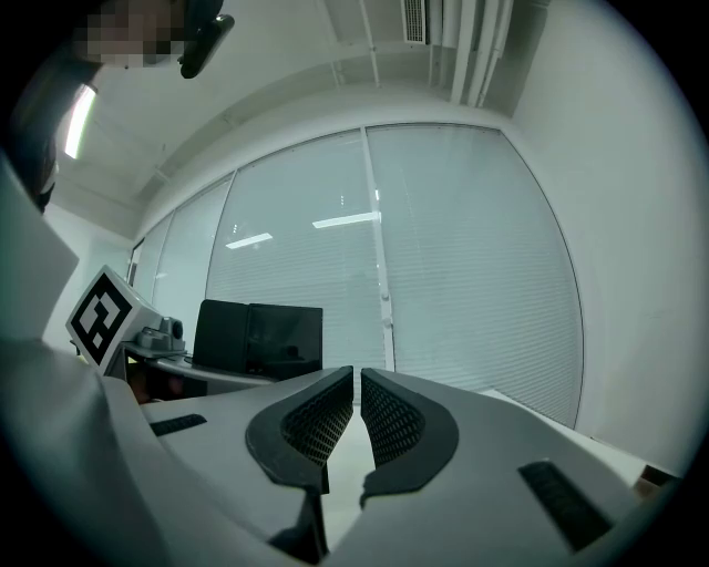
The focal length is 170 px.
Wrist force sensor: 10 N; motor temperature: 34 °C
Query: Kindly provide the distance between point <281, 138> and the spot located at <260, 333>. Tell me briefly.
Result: Straight-line distance, point <281, 138> to the spot located at <260, 333>: 63.1 inches.
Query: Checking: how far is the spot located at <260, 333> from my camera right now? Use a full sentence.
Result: The spot located at <260, 333> is at a depth of 5.4 inches.
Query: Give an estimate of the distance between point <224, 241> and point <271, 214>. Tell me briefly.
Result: The straight-line distance between point <224, 241> and point <271, 214> is 14.8 inches.
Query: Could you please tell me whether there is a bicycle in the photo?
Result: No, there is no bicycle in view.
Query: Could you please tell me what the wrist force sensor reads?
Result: The wrist force sensor reads 10 N.
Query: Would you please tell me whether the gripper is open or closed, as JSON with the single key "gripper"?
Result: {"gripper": "closed"}
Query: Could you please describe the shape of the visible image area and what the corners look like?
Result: The view is a rounded, wide-angle fisheye image with black corners.
